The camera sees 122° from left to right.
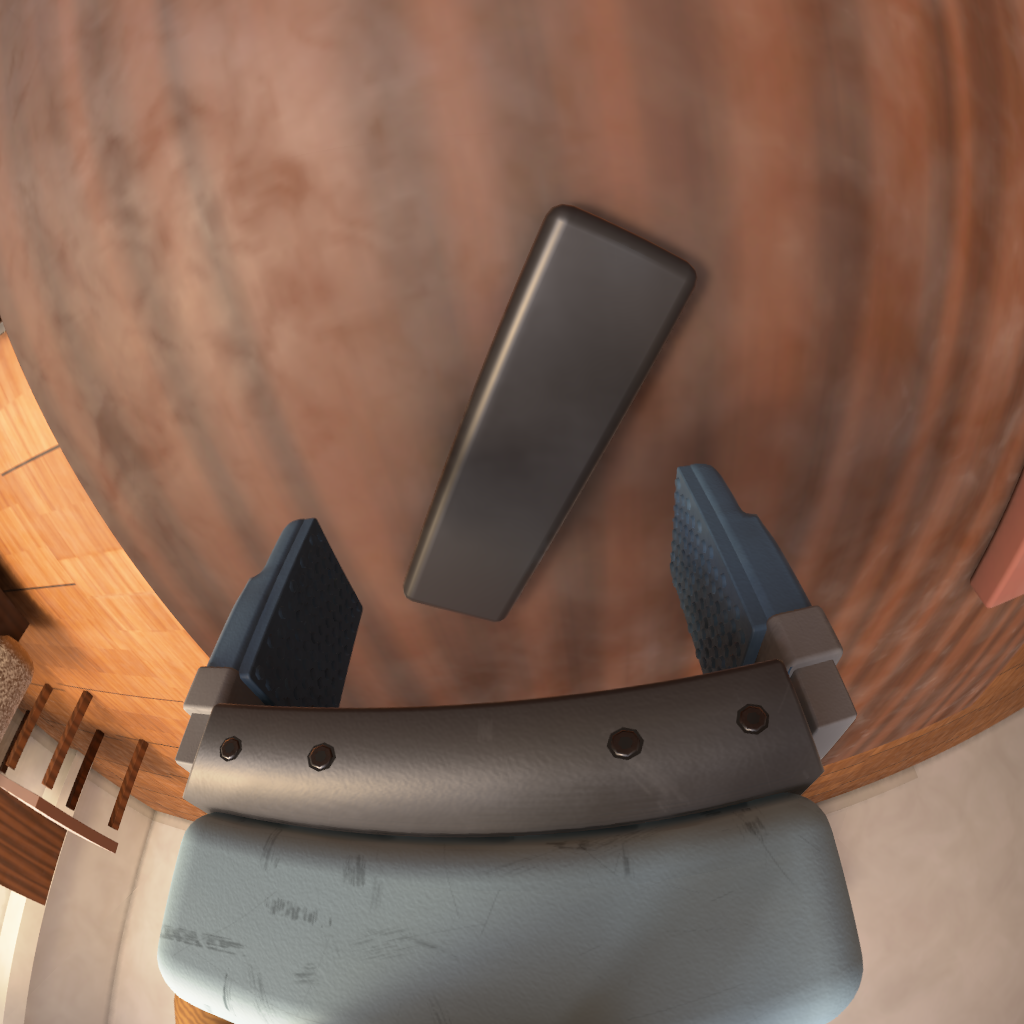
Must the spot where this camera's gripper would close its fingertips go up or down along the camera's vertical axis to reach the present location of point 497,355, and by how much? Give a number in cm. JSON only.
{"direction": "up", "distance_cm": 5.7}

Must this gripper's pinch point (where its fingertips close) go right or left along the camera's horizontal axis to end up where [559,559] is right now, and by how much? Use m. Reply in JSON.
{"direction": "right", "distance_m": 0.024}

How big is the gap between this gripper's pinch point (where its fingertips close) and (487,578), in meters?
0.07

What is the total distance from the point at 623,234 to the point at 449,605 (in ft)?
0.53

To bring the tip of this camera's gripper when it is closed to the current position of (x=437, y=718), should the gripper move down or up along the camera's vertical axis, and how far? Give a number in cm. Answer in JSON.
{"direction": "down", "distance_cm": 2.0}

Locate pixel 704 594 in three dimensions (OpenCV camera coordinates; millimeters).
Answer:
(43, 19, 102)

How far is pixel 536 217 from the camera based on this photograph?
0.416ft

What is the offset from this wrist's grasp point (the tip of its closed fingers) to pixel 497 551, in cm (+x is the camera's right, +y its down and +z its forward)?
(-0.3, 0.6, 5.7)

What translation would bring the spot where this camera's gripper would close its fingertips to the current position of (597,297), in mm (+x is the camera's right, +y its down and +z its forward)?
(28, -71, -2)

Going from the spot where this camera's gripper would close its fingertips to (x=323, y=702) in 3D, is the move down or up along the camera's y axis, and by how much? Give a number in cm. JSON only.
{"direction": "down", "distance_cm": 3.9}

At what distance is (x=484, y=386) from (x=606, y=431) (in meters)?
0.04

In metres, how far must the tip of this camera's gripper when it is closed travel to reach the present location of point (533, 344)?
0.06

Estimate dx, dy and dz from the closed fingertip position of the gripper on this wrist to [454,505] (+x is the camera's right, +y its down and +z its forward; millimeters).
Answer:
(-18, -12, 44)

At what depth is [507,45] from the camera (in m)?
0.09

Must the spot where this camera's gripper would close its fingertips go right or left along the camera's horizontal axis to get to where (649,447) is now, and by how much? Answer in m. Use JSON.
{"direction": "right", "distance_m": 0.055}

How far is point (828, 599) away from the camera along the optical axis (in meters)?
0.24

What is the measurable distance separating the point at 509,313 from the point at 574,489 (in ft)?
0.22

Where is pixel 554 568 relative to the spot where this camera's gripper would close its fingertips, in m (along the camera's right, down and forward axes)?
(0.022, 0.016, 0.084)

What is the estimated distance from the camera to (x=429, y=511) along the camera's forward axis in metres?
0.18

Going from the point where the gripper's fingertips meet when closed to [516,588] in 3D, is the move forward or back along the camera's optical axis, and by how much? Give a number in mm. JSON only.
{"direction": "forward", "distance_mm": 71}
